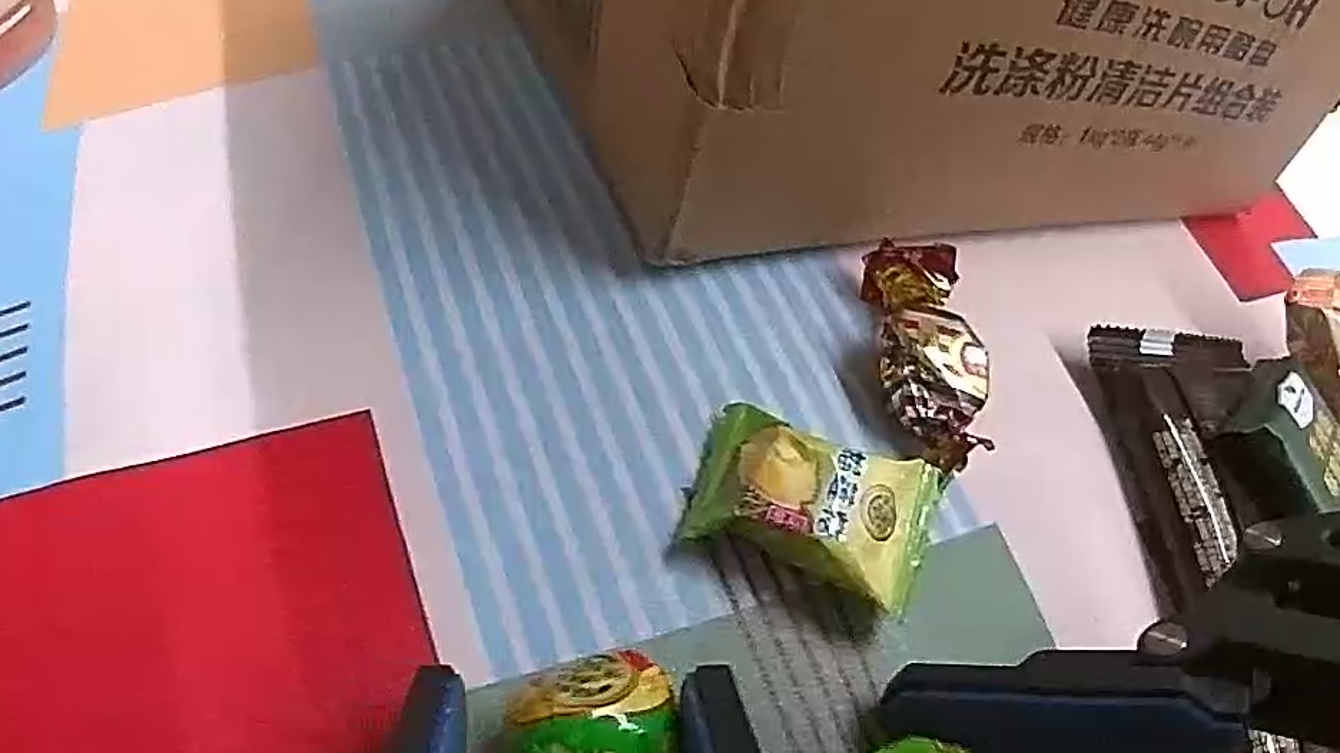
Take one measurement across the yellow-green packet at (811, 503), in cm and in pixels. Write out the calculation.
Real size ≈ 4.3 cm
Opposite edges: (700, 466), (927, 543)
Apparent size = sqrt((927 - 700)^2 + (543 - 466)^2) = 240 px
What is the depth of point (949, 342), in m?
0.161
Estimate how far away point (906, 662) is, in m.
0.146
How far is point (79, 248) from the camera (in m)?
0.172
